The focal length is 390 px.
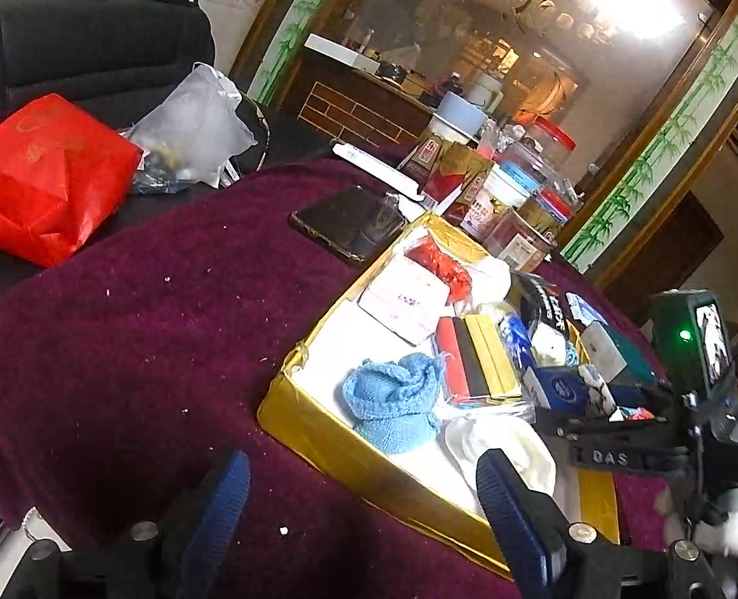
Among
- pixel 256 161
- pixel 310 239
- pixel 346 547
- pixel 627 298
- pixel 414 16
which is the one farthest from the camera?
pixel 627 298

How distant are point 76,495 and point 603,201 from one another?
1576 millimetres

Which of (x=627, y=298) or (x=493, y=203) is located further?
(x=627, y=298)

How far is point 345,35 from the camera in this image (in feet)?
4.462

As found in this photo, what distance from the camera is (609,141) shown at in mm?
1270

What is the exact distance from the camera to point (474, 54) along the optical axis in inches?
50.77

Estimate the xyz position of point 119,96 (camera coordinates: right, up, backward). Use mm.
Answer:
(-669, 585, -806)

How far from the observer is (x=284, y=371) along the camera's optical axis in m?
0.147

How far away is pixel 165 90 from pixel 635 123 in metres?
1.658

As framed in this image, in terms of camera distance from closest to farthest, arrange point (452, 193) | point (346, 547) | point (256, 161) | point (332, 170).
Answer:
point (346, 547)
point (332, 170)
point (452, 193)
point (256, 161)

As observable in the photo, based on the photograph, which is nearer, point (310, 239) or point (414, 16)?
point (310, 239)

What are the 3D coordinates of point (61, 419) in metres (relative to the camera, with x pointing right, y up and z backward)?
(-0.122, -0.043, -0.114)

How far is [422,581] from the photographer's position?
0.141 metres

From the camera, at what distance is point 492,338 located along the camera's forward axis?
0.291 m

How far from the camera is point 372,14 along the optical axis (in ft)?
4.283

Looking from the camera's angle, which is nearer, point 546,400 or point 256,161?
point 546,400

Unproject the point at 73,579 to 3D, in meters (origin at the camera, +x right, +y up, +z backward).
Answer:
(-0.060, -0.054, -0.046)

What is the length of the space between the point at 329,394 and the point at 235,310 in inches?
2.89

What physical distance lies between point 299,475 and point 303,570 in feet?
0.141

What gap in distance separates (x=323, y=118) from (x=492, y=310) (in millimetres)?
1290

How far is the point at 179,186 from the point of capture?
846mm

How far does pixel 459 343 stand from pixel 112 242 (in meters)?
0.247

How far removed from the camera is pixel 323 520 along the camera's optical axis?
14.4 centimetres
